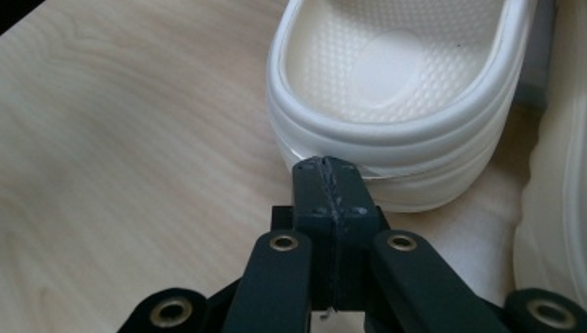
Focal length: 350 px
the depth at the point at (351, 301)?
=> 8.1 cm
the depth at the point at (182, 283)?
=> 15.3 cm
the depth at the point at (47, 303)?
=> 16.6 cm
